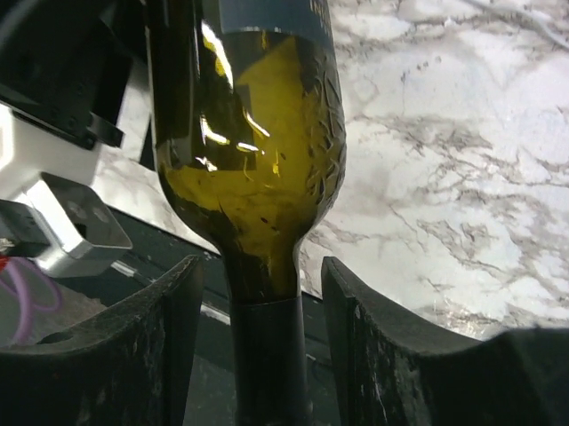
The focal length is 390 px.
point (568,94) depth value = 35.6 cm
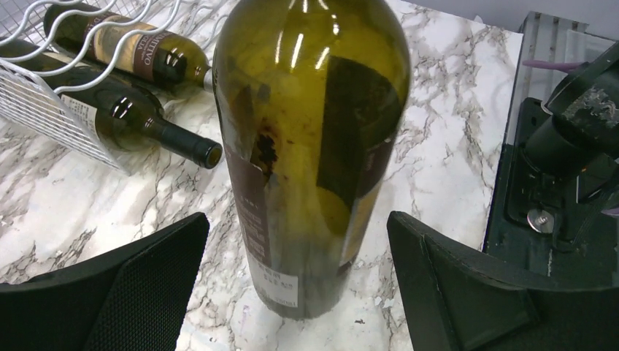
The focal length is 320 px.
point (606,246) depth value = 33.0 cm
